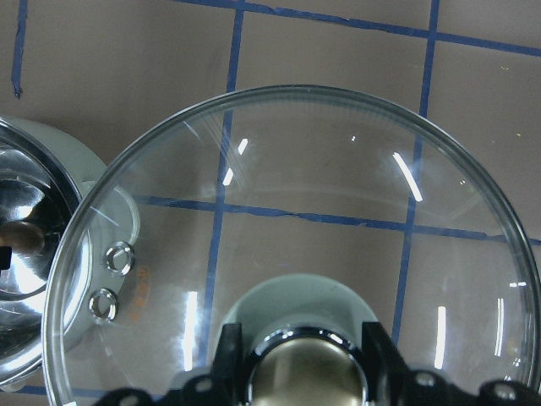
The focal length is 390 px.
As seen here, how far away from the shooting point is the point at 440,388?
0.11m

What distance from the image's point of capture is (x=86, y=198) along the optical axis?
0.19 meters

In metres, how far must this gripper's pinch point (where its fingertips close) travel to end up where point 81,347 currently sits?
0.12

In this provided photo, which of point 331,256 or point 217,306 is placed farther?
point 331,256

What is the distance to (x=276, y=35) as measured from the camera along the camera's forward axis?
46.3 cm

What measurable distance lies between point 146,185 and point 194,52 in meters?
0.30

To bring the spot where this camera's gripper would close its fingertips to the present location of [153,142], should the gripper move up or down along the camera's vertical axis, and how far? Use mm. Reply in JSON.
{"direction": "up", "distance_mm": 88}

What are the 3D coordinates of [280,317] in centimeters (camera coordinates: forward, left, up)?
(15.3, -0.3, -4.5)

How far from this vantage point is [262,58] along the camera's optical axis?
46.2 cm

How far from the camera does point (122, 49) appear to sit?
45.0cm

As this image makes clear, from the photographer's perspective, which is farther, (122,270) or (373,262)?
(373,262)

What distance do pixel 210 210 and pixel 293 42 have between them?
220 millimetres

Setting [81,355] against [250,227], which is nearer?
[81,355]

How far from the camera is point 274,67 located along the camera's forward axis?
464 millimetres

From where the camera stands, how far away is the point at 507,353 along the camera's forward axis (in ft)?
0.68

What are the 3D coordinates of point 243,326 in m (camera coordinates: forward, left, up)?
(0.154, 0.011, -0.048)

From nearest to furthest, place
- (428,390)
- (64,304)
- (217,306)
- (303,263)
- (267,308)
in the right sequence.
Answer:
1. (428,390)
2. (267,308)
3. (64,304)
4. (217,306)
5. (303,263)

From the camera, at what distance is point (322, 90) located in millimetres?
197

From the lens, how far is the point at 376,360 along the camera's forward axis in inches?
5.22

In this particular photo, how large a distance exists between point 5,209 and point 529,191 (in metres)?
0.61

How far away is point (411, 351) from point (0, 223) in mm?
491

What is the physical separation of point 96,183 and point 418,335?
43.8 cm

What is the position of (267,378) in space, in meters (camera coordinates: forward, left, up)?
(0.130, 0.002, -0.058)

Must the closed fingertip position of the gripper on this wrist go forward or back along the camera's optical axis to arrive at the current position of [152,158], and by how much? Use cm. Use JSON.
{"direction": "forward", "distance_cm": 4.0}

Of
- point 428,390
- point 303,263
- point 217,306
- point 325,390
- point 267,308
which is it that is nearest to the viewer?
point 428,390

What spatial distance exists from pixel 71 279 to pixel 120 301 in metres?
0.03

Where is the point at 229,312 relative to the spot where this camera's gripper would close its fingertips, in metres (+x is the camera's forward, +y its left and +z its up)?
(0.001, 0.029, 0.013)
